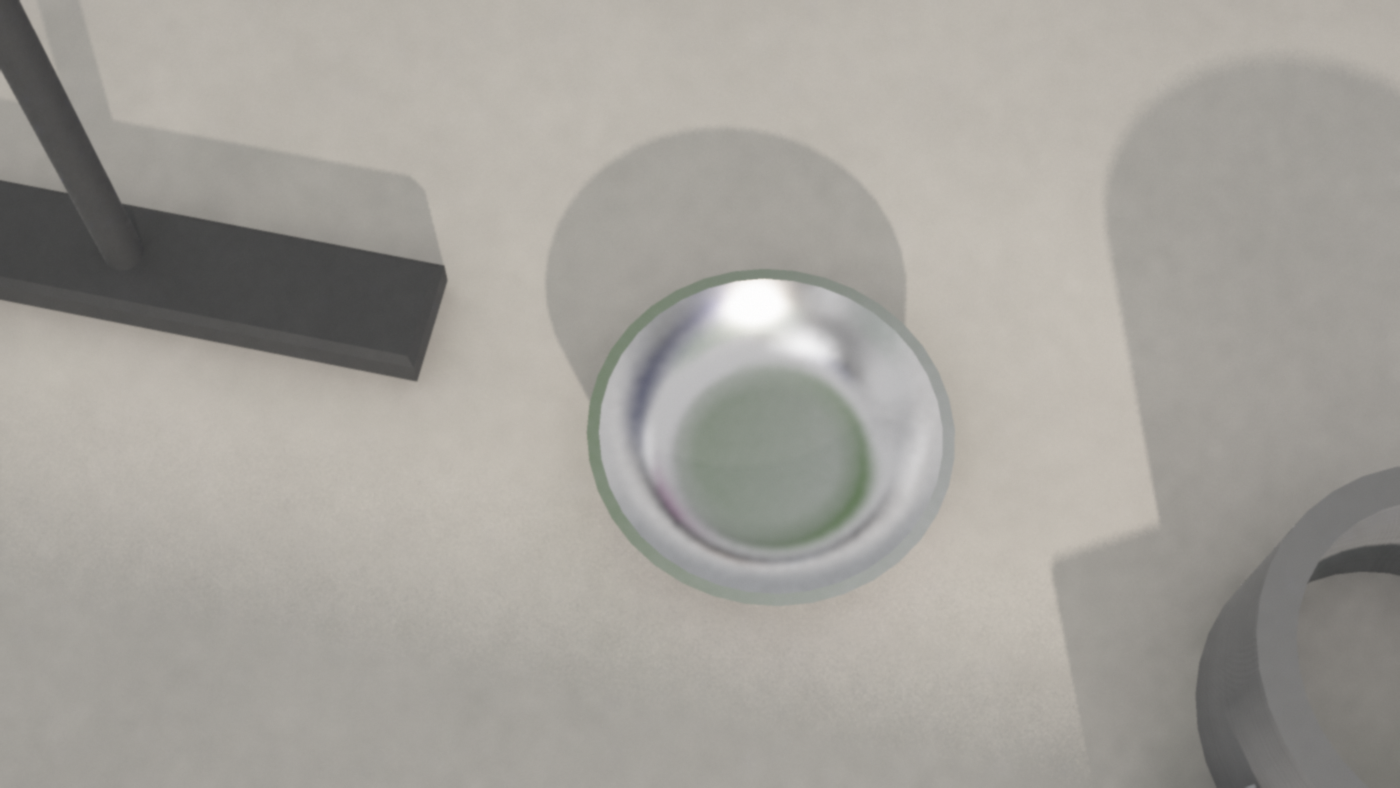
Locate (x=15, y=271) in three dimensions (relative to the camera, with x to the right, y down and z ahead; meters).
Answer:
(-0.173, -0.031, 0.460)

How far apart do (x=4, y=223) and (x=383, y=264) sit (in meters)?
0.098

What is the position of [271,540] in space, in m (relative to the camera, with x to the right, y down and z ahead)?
(-0.105, 0.036, 0.444)

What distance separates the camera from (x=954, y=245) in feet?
1.590

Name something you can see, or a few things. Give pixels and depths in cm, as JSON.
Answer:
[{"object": "bowl", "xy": [771, 437], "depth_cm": 45.5}]

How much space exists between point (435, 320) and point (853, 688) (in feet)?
0.466

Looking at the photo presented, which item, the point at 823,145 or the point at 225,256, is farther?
the point at 823,145

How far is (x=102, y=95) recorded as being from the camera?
49.8cm

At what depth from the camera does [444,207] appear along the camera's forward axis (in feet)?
1.593

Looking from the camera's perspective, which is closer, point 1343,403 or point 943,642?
point 943,642

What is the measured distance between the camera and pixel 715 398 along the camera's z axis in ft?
1.507

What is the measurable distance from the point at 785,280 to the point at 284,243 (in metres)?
0.129

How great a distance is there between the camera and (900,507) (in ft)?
1.446

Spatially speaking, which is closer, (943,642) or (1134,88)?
(943,642)

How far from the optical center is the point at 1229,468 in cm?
45.9

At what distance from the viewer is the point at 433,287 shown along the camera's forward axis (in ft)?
1.519

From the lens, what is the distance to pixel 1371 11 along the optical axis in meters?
0.521

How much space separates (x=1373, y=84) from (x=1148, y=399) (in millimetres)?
123
